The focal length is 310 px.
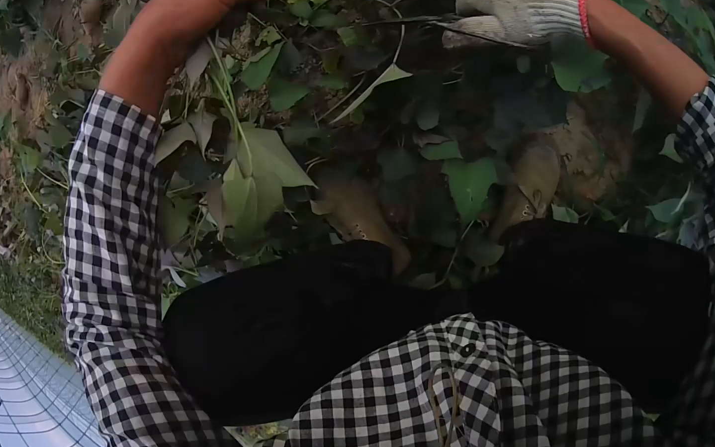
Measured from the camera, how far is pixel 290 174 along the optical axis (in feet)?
0.88

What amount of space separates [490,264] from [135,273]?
0.46 meters

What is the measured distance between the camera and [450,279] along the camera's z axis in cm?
52.0

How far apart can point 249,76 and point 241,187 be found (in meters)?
0.20

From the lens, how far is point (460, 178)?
1.060 ft

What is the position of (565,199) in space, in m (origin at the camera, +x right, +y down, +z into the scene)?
(0.369, -0.049, 0.448)

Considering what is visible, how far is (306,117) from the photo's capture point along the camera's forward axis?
39.3 centimetres

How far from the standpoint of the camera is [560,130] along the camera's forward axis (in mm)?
408

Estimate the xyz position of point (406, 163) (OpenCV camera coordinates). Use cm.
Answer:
(5.6, -6.9, 34.4)

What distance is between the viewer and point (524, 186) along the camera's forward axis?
0.43 m

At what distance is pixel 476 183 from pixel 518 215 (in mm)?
162

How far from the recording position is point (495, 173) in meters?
0.32

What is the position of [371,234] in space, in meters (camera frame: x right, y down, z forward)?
(0.022, 0.017, 0.490)

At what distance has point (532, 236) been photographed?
35.7 cm

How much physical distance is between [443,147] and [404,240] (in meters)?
0.25

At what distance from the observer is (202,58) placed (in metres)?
0.18
